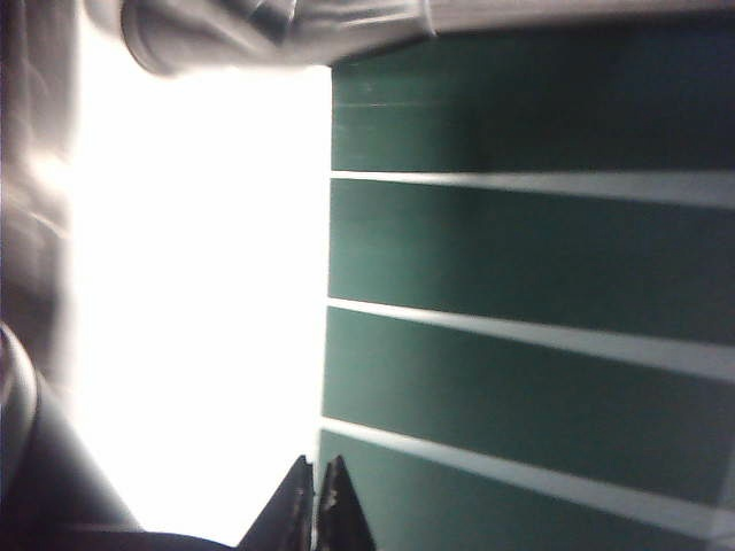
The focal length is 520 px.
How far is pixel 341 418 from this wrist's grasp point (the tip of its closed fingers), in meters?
0.225

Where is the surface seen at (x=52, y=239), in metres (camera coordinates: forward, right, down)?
(0.214, -0.131, -0.014)

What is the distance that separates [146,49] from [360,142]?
11.9cm

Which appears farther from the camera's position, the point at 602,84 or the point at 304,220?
the point at 304,220

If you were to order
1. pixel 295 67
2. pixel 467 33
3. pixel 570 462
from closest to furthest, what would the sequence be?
pixel 467 33 → pixel 295 67 → pixel 570 462

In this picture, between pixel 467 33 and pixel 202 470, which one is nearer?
pixel 467 33

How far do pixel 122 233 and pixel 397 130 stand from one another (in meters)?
0.155

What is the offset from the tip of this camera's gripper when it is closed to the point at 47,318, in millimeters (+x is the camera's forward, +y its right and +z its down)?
(119, -125, -19)

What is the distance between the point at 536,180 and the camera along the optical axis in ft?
0.870

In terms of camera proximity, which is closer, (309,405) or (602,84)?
(602,84)

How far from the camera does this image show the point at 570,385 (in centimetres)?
26.4

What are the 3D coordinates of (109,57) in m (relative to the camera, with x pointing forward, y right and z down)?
(0.239, -0.120, -0.098)

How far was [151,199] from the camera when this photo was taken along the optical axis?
26.9 centimetres

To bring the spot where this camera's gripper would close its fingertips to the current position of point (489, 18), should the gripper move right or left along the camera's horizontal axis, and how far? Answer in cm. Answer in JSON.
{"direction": "right", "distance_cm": 5.2}

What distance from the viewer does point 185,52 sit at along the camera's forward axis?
242 millimetres

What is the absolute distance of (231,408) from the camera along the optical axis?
339 mm

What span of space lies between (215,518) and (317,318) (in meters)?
0.152

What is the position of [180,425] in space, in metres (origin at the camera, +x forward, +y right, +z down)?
(0.307, -0.113, 0.089)

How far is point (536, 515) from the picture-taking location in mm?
277

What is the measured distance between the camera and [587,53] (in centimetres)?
25.4

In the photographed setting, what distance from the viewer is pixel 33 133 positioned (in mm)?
201

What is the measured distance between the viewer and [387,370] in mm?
300

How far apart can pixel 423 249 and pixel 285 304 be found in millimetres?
95

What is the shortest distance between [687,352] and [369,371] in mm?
162

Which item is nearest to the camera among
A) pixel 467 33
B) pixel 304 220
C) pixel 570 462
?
pixel 467 33

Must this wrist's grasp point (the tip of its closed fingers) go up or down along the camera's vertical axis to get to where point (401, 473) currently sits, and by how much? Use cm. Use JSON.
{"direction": "down", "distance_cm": 7.9}

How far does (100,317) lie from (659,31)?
0.292 metres
